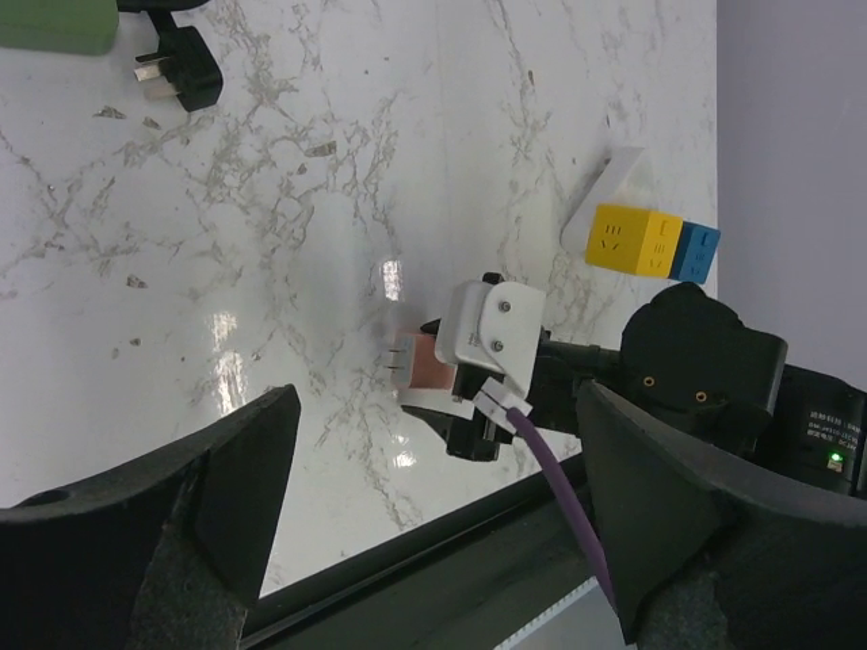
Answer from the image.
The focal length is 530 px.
The green power strip at (56,26): how far in front of the fingers, along the direction the hand points?
Options: 18.1 centimetres | 10.8 centimetres
Answer: 18.1 centimetres
Which side would I find the green power strip at (56,26) on relative to my fingers, left or right?
Options: left | right
Answer: left
